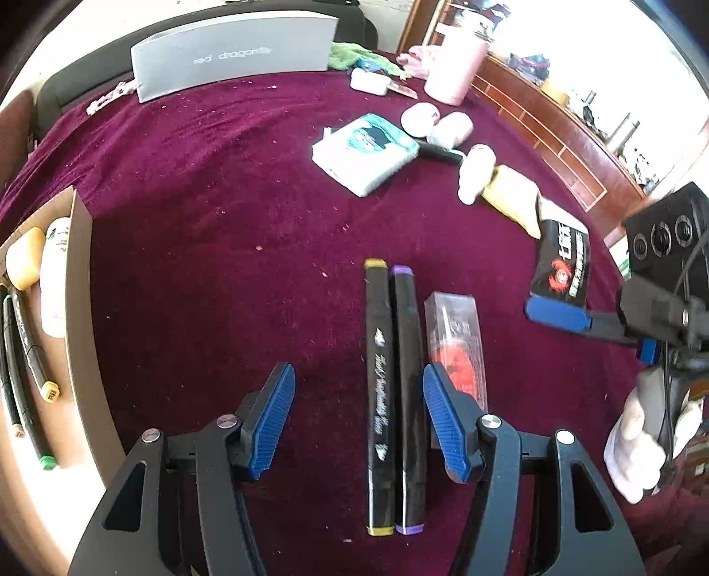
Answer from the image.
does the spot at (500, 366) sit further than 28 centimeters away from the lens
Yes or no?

no

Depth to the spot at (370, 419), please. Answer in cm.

11.4

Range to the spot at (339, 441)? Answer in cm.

11.7

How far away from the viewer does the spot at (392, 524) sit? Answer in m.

0.092

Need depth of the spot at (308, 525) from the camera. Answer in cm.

9.4

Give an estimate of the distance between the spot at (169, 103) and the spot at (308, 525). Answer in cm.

42.6

